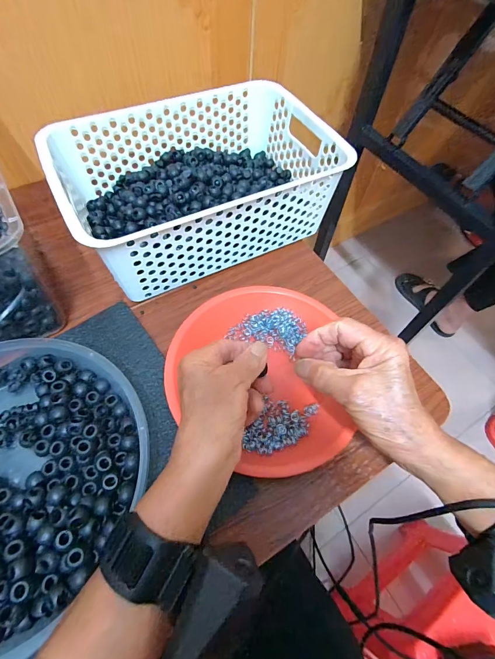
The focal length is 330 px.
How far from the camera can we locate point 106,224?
0.407 meters

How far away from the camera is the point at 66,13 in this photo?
390mm

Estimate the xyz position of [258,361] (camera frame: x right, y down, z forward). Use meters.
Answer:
(0.010, 0.027, 0.273)

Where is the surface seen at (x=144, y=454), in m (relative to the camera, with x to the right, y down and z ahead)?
(-0.084, 0.102, 0.266)

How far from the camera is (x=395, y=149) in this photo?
61.8cm

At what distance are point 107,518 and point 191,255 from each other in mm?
255

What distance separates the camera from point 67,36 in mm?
405

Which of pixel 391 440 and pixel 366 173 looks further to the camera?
pixel 366 173

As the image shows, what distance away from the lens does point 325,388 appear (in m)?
0.248

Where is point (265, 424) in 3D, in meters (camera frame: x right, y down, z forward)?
(0.018, 0.092, 0.318)

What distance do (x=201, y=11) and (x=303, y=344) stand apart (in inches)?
19.12

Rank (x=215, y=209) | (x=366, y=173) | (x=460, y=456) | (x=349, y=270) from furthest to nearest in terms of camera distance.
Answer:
(x=349, y=270), (x=366, y=173), (x=215, y=209), (x=460, y=456)

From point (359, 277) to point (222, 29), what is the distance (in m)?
0.814

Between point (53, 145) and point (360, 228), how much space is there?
3.309 ft

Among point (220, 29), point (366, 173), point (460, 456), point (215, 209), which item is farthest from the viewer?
point (366, 173)

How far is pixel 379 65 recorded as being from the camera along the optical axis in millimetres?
577

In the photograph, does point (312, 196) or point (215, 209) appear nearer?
point (215, 209)

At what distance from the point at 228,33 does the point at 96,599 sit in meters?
0.659

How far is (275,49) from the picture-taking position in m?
0.530

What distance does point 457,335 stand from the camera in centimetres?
100.0

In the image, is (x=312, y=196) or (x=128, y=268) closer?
(x=128, y=268)

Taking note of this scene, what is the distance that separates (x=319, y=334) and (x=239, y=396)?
0.085m

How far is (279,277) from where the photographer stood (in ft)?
1.402
